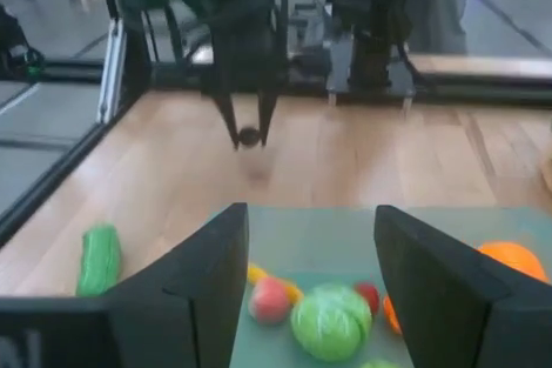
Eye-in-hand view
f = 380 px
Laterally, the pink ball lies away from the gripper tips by 1.5 cm left.
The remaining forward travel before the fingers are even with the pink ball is 12.6 cm.
